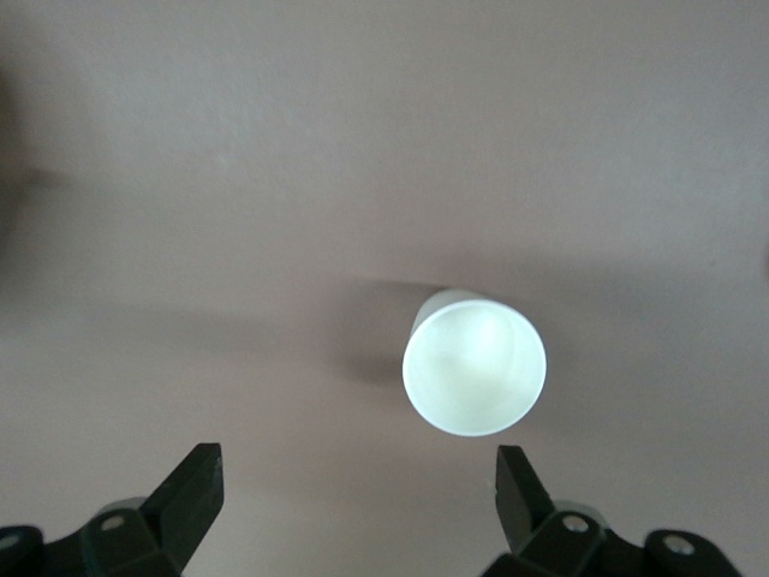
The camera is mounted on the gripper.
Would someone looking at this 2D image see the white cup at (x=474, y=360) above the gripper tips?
Yes.
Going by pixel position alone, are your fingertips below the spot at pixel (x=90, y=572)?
No.
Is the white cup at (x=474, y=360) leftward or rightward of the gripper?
Right.
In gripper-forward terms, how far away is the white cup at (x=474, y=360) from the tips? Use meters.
Roughly 0.149m.
